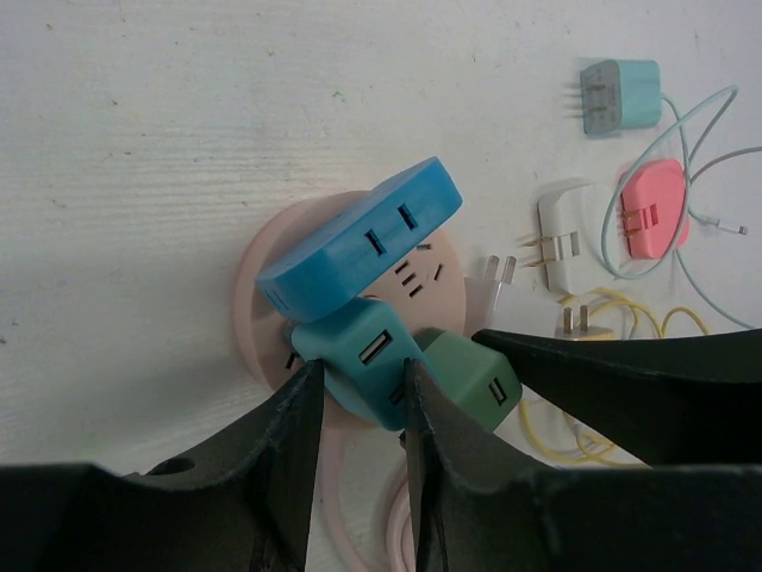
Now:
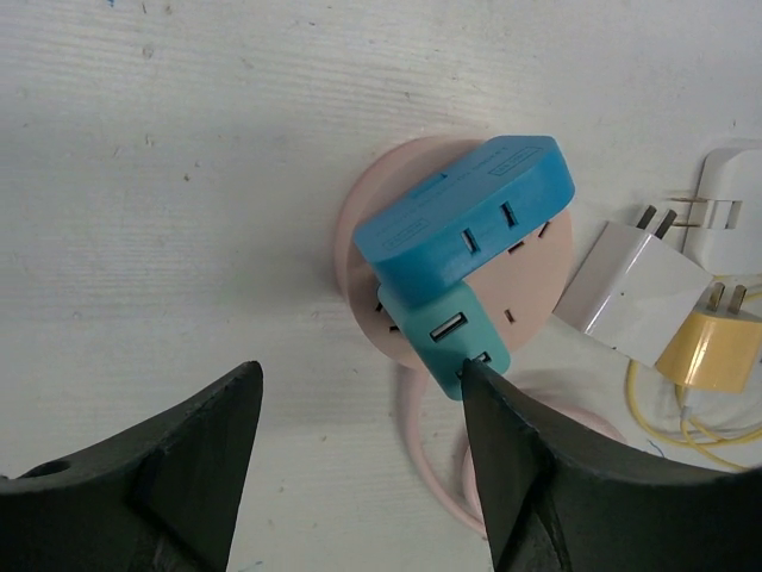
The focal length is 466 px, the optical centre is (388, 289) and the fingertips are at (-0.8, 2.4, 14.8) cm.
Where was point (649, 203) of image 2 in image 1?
[492, 254]
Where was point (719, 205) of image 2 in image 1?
[562, 239]
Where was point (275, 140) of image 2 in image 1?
[110, 275]
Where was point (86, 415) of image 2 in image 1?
out of view
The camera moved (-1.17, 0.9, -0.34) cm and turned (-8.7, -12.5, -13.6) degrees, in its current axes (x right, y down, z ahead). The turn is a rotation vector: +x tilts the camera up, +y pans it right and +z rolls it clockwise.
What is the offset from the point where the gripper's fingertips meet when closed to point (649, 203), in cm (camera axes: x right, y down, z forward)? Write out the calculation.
In image 1: (492, 254)
Lens distortion: small, but the shift is too small to rely on once the turn is undone
Estimated depth: about 23.7 cm
Right of the camera: about 13.4 cm
Down from the camera: about -4.5 cm
Offset = (right, down, depth) - fingertips = (13.4, -4.5, 23.7) - (-0.8, 2.4, 14.8) = (14.2, -6.9, 8.9) cm
Between the fingers? no
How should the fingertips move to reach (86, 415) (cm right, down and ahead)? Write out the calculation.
In image 1: out of view, so can't triangulate
Estimated depth: about 20.1 cm
Right of the camera: about -13.2 cm
Down from the camera: about 5.5 cm
Offset = (right, down, depth) - fingertips = (-13.2, 5.5, 20.1) - (-0.8, 2.4, 14.8) = (-12.4, 3.1, 5.3) cm
Between the fingers? no
